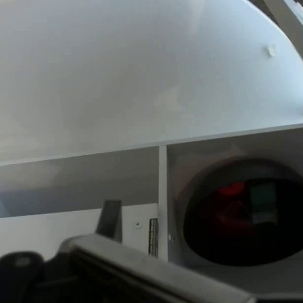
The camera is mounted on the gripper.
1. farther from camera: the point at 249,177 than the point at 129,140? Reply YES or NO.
NO
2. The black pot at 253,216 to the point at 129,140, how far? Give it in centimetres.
about 19.8 cm
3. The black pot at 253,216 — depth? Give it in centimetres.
about 46.1 cm
